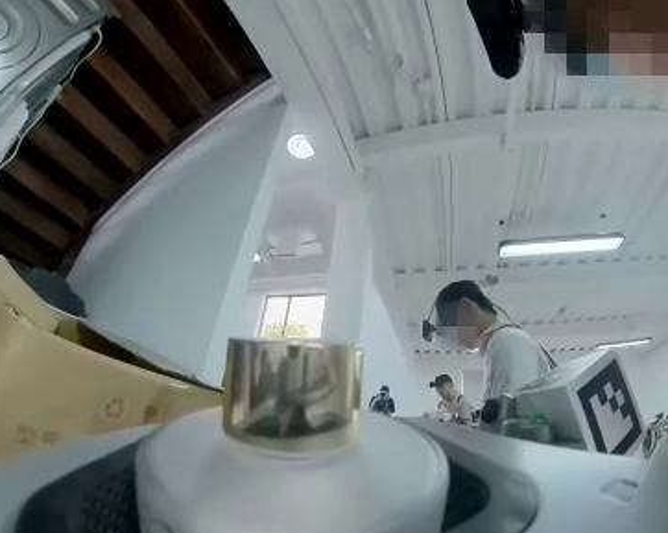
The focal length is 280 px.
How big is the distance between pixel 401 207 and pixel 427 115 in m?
0.921

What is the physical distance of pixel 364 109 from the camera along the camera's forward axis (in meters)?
1.774

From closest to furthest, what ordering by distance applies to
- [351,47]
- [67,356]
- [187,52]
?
[67,356] < [187,52] < [351,47]

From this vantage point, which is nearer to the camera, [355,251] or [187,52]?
[187,52]

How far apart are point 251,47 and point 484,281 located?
2.789 metres

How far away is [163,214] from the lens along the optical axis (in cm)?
134.3

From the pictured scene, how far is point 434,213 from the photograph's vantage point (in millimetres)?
2563

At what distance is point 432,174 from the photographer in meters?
2.187

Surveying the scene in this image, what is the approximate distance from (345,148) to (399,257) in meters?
1.760

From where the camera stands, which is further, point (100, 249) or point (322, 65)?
point (100, 249)

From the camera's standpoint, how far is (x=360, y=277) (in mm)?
1754

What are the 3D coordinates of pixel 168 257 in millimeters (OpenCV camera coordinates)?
(-727, -51, 1101)

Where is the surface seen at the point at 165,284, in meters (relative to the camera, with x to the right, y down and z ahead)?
(-0.687, 0.068, 1.007)

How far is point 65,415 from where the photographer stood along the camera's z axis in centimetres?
22.3

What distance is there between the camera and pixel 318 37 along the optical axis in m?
1.330

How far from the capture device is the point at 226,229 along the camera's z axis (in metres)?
1.049

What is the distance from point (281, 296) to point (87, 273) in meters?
3.973
